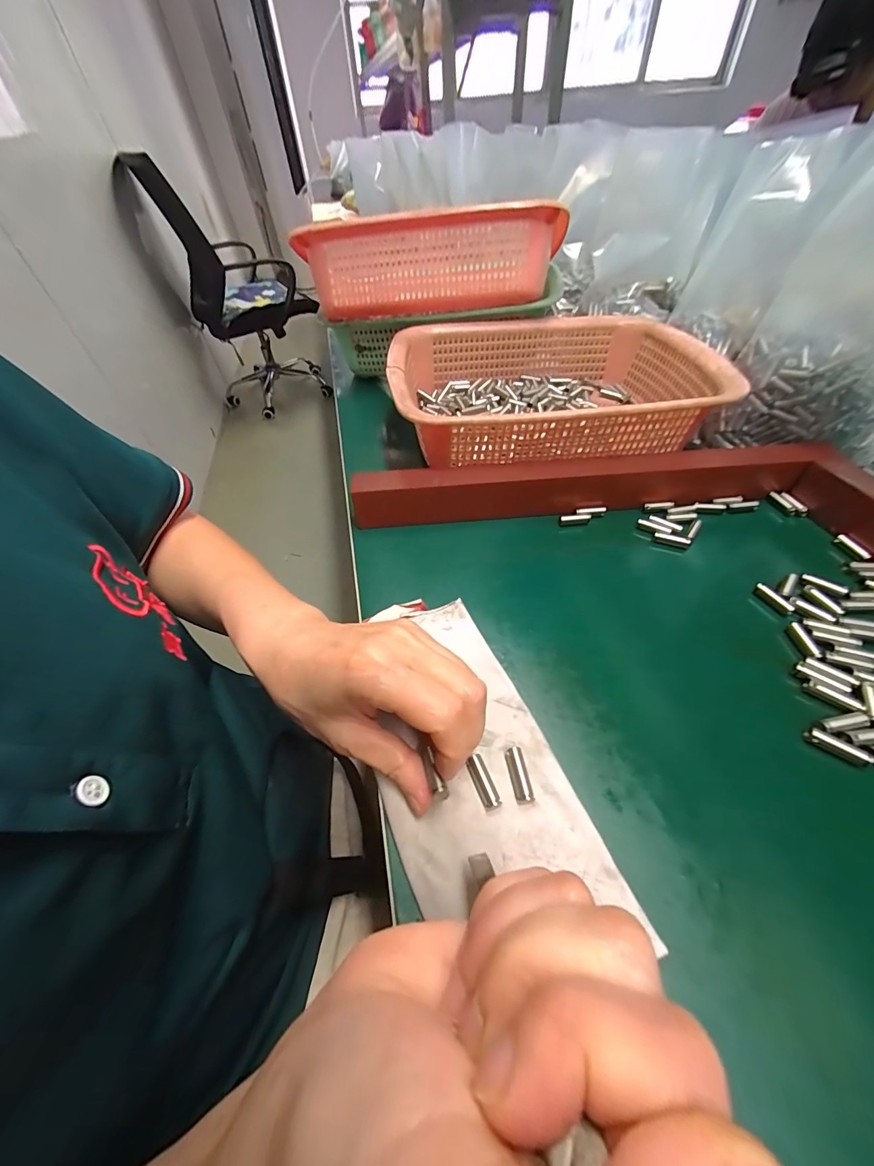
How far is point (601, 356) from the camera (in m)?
0.349
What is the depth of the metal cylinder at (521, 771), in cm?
19.1
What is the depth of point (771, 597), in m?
0.256
